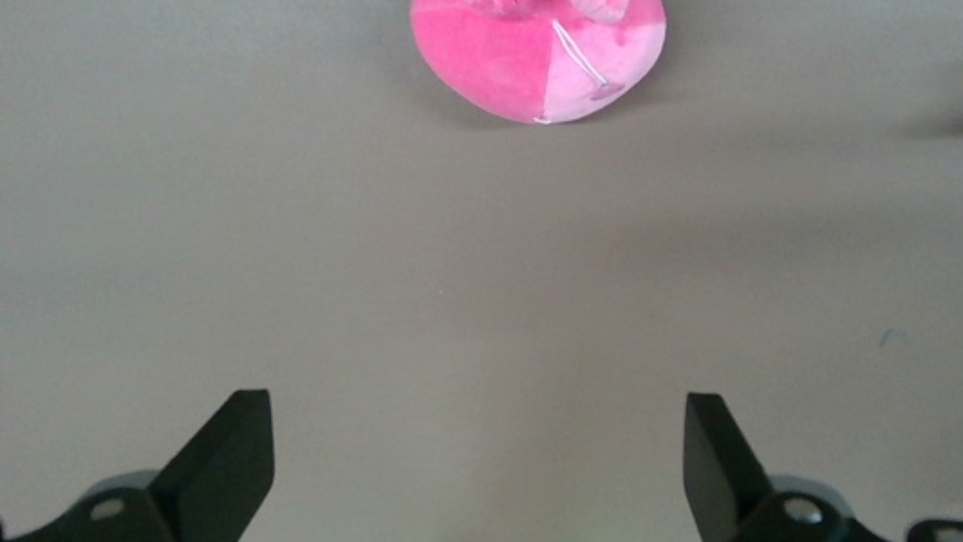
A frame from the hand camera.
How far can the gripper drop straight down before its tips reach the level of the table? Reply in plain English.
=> The drop is 18.2 inches.
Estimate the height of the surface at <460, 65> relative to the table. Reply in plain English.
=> It's 4.0 inches up.
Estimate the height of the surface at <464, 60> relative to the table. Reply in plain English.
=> It's 4.3 inches up.
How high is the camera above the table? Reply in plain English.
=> The camera is at 24.1 inches.
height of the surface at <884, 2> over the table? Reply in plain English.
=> It's 0.0 inches up.
